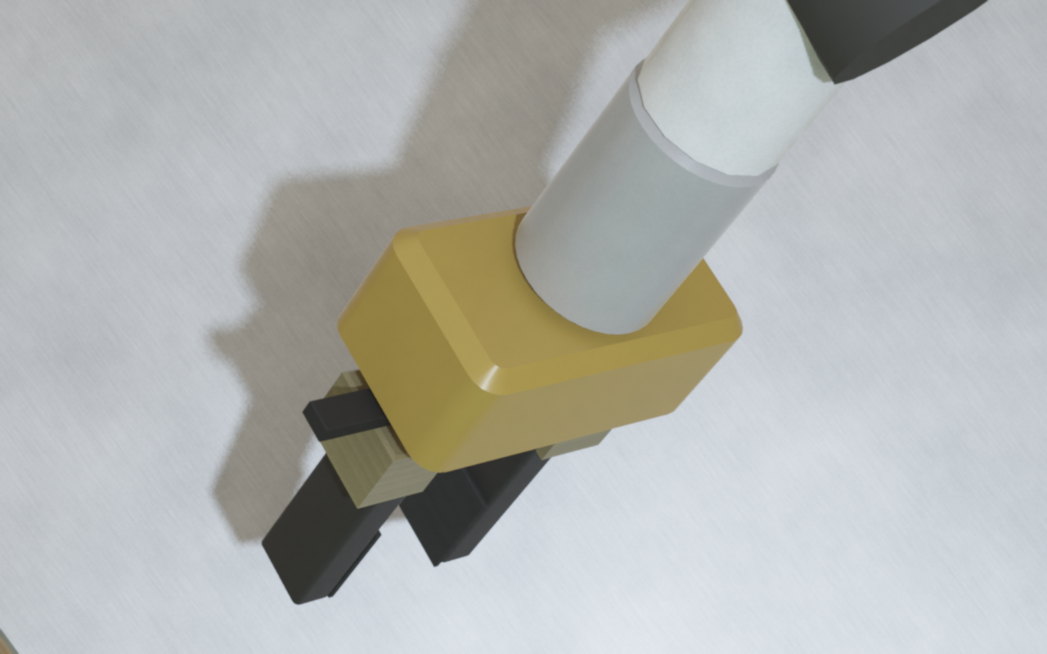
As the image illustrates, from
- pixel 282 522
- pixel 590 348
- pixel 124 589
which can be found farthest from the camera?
pixel 124 589

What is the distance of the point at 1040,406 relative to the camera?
0.847 meters

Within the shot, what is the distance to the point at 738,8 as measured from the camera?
0.541 m

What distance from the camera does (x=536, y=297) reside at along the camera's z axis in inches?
24.08

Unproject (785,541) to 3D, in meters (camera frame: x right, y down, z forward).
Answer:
(0.093, 0.076, 0.835)

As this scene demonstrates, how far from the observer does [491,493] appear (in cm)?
70.4

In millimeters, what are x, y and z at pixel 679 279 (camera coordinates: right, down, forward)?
(40, -12, 603)

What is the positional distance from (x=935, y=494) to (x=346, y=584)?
0.697ft

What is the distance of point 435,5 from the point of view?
2.807 feet

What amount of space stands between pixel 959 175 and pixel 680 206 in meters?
0.308

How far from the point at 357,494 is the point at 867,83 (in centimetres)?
31.0

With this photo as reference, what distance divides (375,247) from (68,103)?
0.400ft

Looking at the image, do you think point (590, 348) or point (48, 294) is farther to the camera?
point (48, 294)

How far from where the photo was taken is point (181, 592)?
82.1 cm

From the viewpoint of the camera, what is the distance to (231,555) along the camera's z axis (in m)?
0.824

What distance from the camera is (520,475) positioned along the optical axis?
697 mm

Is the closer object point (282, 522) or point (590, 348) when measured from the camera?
point (590, 348)

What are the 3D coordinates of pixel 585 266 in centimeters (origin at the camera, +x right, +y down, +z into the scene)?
(1.6, -1.5, 59.6)

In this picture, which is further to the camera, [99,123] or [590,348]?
[99,123]

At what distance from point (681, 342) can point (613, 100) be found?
8.0cm

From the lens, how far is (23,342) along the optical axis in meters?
0.830

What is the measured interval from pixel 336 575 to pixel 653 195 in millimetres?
176

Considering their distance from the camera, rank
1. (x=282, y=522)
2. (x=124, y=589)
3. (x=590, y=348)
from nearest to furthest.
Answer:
(x=590, y=348), (x=282, y=522), (x=124, y=589)
